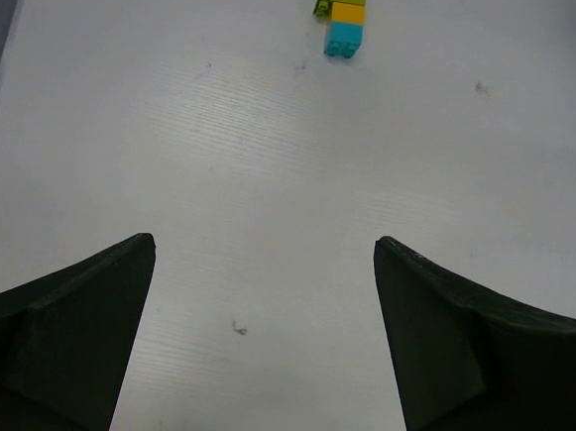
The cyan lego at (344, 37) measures 33 millimetres across.
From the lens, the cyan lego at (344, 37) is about 370 millimetres away.
